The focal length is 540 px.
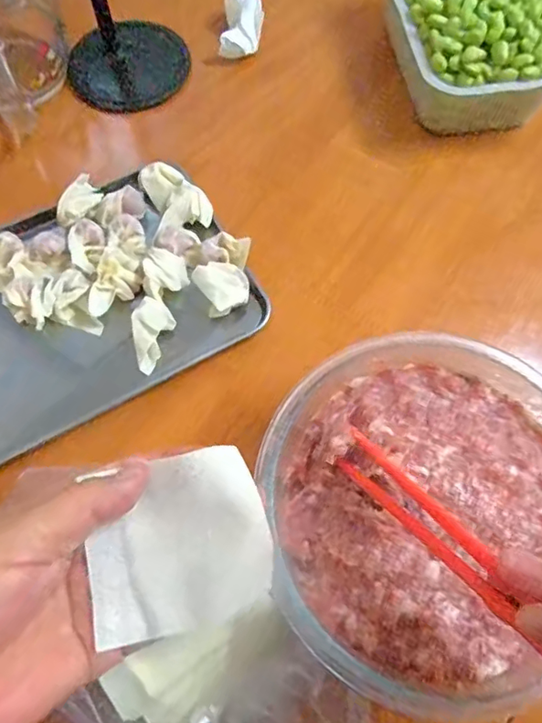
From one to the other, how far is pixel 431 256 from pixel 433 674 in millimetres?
262

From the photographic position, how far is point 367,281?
0.372m

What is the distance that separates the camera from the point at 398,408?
0.280 m

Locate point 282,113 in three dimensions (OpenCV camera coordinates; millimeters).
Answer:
(10, -200, 431)

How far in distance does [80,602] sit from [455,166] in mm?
382

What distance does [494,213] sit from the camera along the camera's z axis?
398mm

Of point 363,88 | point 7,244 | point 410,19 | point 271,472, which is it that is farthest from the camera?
point 363,88

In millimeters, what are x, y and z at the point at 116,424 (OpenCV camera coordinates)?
(-92, 37, 323)

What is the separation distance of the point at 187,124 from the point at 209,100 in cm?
3.2

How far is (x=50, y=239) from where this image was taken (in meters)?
0.352

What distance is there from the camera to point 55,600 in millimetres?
223

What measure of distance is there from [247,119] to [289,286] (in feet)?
0.526

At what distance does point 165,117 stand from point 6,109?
4.54 inches

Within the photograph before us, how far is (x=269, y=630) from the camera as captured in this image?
0.263m

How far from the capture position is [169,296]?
362 mm

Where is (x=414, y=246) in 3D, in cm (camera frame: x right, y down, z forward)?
(10.3, -8.3, 38.5)

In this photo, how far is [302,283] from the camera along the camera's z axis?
1.204 ft

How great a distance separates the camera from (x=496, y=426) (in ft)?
0.905

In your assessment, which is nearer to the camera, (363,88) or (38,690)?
(38,690)

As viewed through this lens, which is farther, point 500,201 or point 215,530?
point 500,201

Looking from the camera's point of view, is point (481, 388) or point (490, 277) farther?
point (490, 277)

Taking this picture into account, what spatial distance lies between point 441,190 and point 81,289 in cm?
26.9

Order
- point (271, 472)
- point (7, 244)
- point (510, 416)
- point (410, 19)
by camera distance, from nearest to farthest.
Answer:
point (271, 472) < point (510, 416) < point (7, 244) < point (410, 19)
